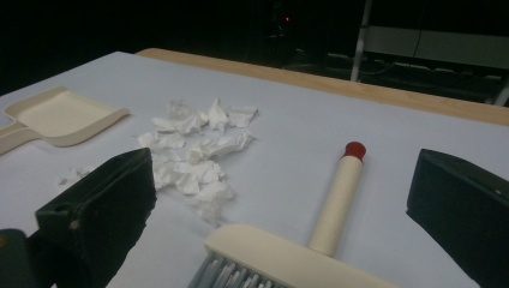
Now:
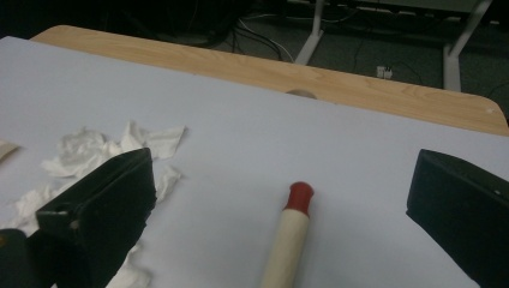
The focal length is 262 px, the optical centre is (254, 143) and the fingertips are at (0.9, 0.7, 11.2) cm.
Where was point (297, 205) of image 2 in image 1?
[353, 154]
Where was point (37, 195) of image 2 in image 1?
[151, 135]
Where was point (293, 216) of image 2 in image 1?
[351, 160]
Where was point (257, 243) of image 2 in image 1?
[319, 181]
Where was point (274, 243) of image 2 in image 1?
[334, 177]
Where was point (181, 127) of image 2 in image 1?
[255, 107]
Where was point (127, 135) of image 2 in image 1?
[215, 106]
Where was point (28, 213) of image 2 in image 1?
[145, 144]
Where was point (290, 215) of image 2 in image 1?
[348, 159]
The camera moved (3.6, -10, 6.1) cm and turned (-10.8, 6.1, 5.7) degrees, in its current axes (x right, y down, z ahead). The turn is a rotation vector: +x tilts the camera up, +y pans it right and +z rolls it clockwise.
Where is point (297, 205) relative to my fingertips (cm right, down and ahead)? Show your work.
Match in image 1: (353, 154)
Lens distortion: small
With the camera's turn undone = (353, 154) rotated by (10.8, -6.1, -5.7) degrees = (321, 96)
Parallax in y = 96 − 205 = -109 px
Pixels from centre = 96 − 143 = -47 px
Depth = (focal length × move down − pixels from centre × move ahead) ÷ parallax = (262 × (-10) − (-47) × 6.1) ÷ (-109) = (-2620 − (-286.7)) ÷ (-109) = -2333.3 ÷ (-109) = 21.4 cm
Right of the camera = (x − centre x) × depth ÷ focal length = (297 − 254) × 21.4 ÷ 262 = 3.5 cm
Down from the camera = (y − centre y) × depth ÷ focal length = (205 − 143) × 21.4 ÷ 262 = 5.1 cm
From the fingertips = (right, down, depth) − fingertips = (3.5, 5.1, 21.4) − (0.9, 0.7, 11.2) = (2.6, 4.4, 10.2) cm
Between the fingers? no
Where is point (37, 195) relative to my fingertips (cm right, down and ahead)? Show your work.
Match in image 1: (151, 135)
Lens distortion: small
With the camera's turn undone = (151, 135) rotated by (10.8, -6.1, -5.7) degrees = (112, 96)
Parallax in y = 96 − 195 = -99 px
Pixels from centre = 96 − 143 = -47 px
Depth = (focal length × move down − pixels from centre × move ahead) ÷ parallax = (262 × (-10) − (-47) × 6.1) ÷ (-99) = (-2620 − (-286.7)) ÷ (-99) = -2333.3 ÷ (-99) = 23.6 cm
Right of the camera = (x − centre x) × depth ÷ focal length = (37 − 254) × 23.6 ÷ 262 = -19.5 cm
Down from the camera = (y − centre y) × depth ÷ focal length = (195 − 143) × 23.6 ÷ 262 = 4.7 cm
From the fingertips = (right, down, depth) − fingertips = (-19.5, 4.7, 23.6) − (0.9, 0.7, 11.2) = (-20.4, 4.0, 12.4) cm
Between the fingers? no
